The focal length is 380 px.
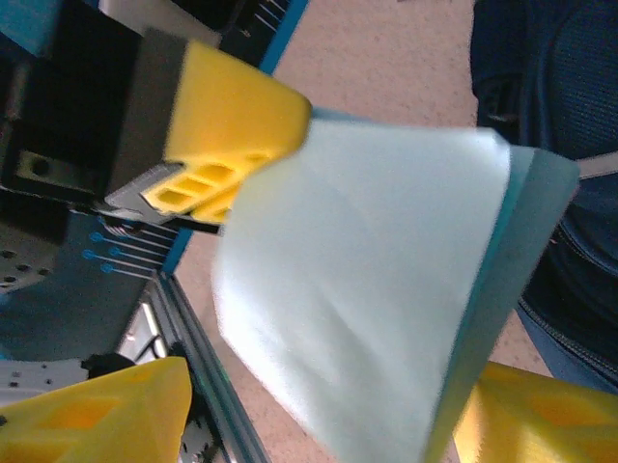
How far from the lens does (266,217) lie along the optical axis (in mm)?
103

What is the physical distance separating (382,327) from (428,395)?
1.5 centimetres

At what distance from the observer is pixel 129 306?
75.7cm

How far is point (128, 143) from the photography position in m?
0.12

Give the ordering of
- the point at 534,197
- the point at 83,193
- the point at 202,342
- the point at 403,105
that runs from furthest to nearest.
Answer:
1. the point at 202,342
2. the point at 403,105
3. the point at 83,193
4. the point at 534,197

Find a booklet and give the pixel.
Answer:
[309,424]

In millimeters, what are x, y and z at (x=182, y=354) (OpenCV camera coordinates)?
(-191, 177, 560)

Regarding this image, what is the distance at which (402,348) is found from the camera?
7.6cm

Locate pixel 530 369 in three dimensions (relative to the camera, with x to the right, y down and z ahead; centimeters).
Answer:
(14.2, 8.7, 24.1)

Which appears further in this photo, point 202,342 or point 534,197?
point 202,342

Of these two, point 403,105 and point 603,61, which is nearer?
point 603,61

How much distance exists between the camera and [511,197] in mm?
69

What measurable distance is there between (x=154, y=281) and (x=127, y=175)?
0.68 metres

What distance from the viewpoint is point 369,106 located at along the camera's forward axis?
1.415 feet

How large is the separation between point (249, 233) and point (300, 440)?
1.054ft

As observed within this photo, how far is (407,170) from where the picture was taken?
0.261ft

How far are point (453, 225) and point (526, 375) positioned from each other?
36 mm

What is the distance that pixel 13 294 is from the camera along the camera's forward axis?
25.54 inches
